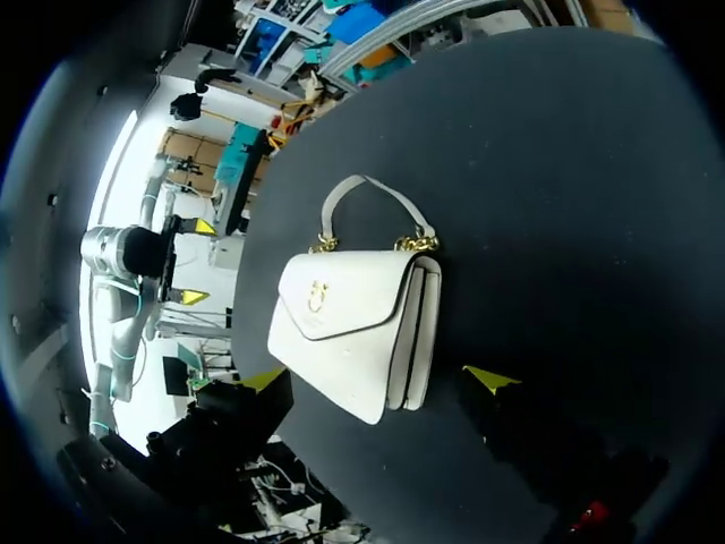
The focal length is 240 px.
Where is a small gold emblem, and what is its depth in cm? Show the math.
Location: (318, 294)
Endpoints: (313, 312), (320, 283)
Size in the image = sqrt((320 - 313)^2 + (312 - 283)^2) = 30 px
Real size ≈ 2.8 cm
Depth = focal length * real size / size in the image = 240 * 2.8 / 30 = 22.4 cm
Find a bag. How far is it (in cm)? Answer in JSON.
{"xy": [356, 312], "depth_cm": 18.1}
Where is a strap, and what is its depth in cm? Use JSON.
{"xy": [346, 186], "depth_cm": 30.9}
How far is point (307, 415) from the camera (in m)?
0.306
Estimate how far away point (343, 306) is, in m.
0.193
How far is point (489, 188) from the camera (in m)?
0.175
